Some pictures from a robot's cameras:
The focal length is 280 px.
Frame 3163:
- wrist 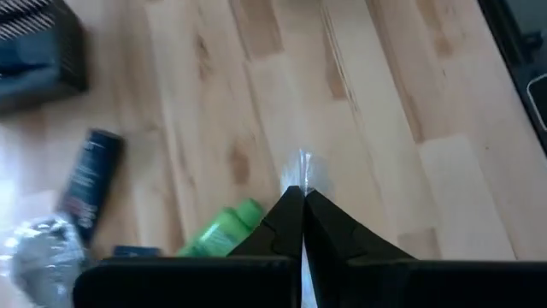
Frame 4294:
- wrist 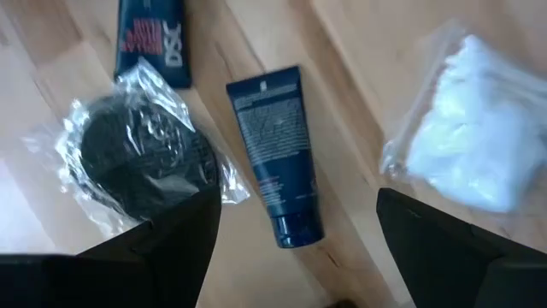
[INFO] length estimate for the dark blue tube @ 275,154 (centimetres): 10
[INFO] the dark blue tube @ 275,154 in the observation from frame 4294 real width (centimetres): 3
